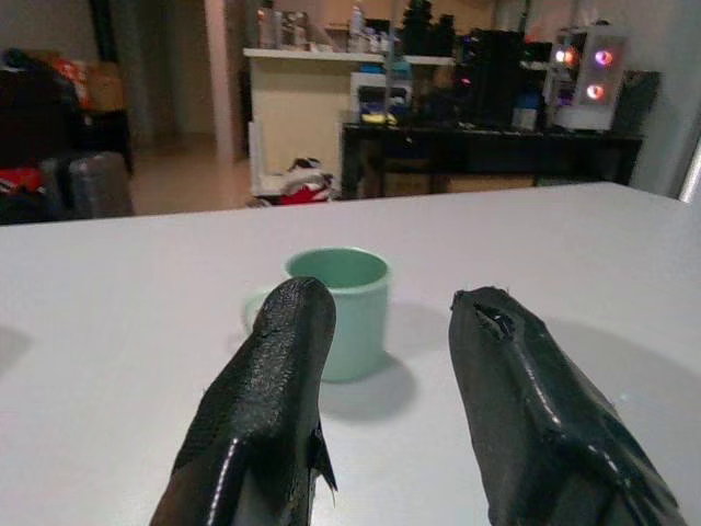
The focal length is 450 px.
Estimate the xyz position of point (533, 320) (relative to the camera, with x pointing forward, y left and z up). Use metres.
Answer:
(0.077, -0.031, -0.010)

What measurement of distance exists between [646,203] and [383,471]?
88.4cm

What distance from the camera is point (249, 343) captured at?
73 millimetres

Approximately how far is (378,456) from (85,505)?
0.161 metres

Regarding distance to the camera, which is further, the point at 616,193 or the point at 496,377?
the point at 616,193

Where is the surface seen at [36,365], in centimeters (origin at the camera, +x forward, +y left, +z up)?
(33.8, 24.1, -7.6)

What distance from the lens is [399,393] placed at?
32.5cm

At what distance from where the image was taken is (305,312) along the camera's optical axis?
80 mm

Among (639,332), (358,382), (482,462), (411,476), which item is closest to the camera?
(482,462)

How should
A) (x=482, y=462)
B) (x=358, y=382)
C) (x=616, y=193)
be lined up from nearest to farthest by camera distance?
(x=482, y=462), (x=358, y=382), (x=616, y=193)

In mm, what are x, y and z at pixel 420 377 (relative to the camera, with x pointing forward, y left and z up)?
(343, -51, -86)

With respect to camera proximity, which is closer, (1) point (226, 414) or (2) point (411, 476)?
(1) point (226, 414)

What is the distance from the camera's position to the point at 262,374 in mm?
65

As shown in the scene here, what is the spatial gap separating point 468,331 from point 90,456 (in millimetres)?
271

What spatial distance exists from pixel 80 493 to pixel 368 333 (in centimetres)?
19.1

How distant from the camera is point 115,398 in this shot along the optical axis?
12.18 inches

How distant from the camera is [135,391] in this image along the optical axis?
1.039 feet

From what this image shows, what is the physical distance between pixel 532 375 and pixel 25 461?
308 mm

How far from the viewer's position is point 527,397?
0.064 m

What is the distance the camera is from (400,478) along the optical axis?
258 mm

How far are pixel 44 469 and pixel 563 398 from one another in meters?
0.301

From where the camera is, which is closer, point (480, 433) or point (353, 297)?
point (480, 433)

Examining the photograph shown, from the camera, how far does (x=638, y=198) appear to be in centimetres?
90.8
